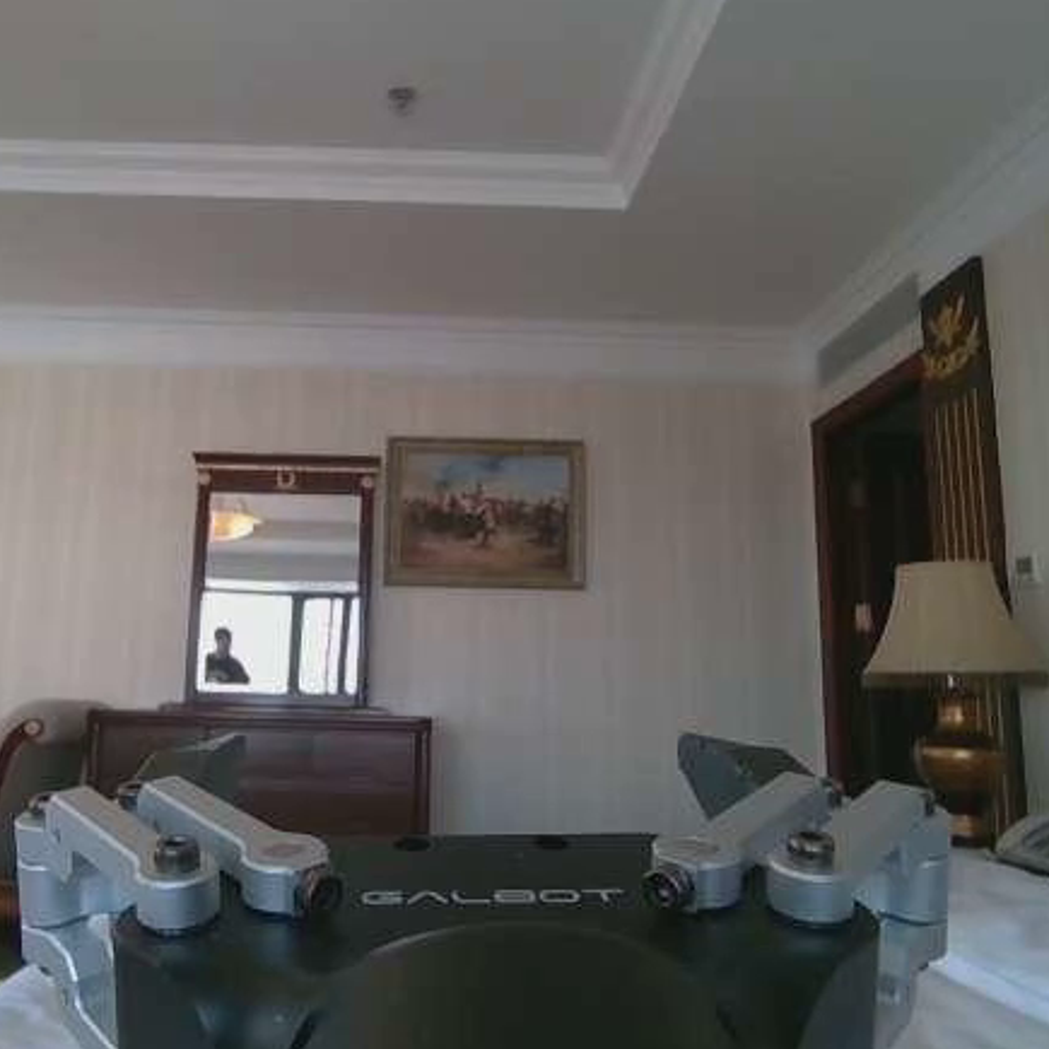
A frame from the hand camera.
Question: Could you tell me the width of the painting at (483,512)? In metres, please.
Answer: Just about 0.82 meters.

